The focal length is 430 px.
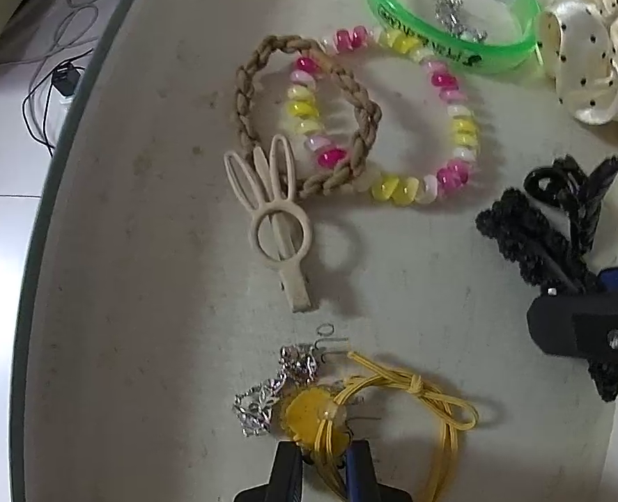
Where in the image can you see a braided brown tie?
(265,120)

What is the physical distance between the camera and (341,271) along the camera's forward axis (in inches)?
5.27

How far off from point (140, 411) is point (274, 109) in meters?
0.11

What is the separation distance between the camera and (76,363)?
122 mm

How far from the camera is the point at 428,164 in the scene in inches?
5.61

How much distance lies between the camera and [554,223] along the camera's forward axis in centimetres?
14.2

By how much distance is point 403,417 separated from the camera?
0.12m

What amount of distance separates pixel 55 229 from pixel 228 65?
3.40 inches

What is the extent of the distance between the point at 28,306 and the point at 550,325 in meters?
0.15

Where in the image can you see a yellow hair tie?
(391,412)

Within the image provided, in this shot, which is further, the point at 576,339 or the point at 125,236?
the point at 125,236

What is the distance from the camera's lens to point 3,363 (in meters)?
0.67

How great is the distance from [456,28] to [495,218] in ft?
0.29

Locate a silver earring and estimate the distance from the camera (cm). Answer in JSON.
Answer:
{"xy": [265, 398], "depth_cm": 12.4}

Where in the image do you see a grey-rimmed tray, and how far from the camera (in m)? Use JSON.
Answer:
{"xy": [126, 259], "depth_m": 0.134}

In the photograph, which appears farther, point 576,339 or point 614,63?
point 614,63

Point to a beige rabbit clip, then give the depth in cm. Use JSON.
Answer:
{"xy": [276, 224], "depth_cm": 13.0}

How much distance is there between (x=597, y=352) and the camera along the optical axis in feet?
0.30

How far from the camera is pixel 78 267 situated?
124 millimetres

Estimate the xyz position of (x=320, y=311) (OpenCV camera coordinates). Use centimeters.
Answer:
(0.4, 1.9, 13.1)

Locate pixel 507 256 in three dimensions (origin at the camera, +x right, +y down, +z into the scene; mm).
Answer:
(66, 0, 133)
